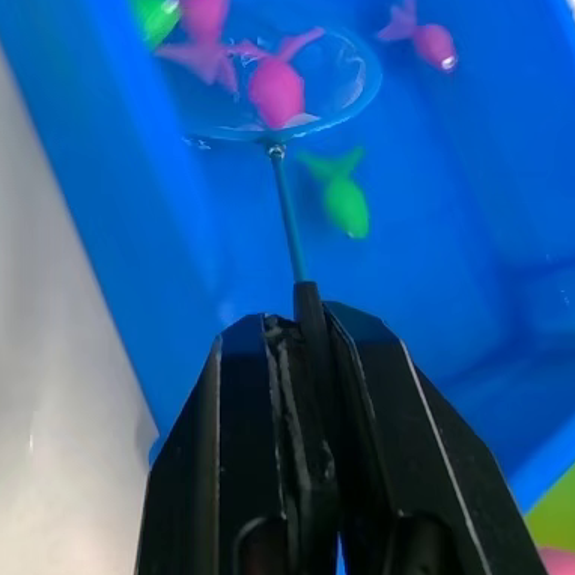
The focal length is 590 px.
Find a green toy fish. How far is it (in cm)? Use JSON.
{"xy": [155, 11], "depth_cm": 18.3}
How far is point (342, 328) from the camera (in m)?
0.082
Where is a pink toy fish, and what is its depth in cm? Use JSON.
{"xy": [432, 42], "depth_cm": 24.6}
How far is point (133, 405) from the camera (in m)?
0.181
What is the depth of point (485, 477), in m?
0.062
